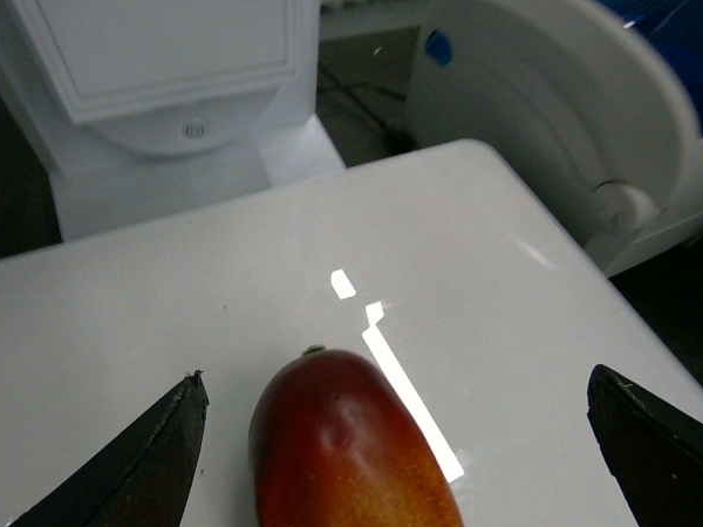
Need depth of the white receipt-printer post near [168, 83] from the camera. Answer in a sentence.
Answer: Looking through the camera, the white receipt-printer post near [168, 83] is about 25.5 cm away.
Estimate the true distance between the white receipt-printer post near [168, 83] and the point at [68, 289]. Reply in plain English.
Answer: Straight-line distance, the white receipt-printer post near [168, 83] to the point at [68, 289]: 12.0 cm.
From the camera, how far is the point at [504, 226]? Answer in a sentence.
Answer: Seen from the camera, the point at [504, 226] lies at a depth of 27.2 cm.
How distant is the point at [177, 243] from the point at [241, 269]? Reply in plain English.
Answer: Straight-line distance, the point at [241, 269] to the point at [177, 243]: 3.9 cm.
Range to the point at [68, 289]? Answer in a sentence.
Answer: The camera sees the point at [68, 289] at a depth of 22.9 cm.
